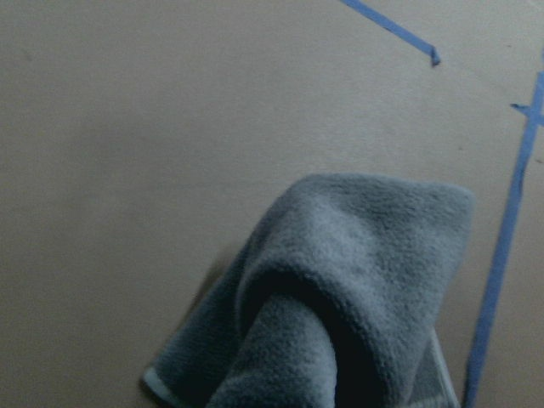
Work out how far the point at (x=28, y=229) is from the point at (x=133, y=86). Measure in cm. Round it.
approx. 9cm

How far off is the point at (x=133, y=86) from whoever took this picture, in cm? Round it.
approx. 22cm

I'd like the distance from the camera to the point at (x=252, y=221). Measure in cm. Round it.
approx. 21cm

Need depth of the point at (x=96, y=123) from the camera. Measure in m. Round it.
approx. 0.21m

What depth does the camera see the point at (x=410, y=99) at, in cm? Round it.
approx. 26cm

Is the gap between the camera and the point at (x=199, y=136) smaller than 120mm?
no

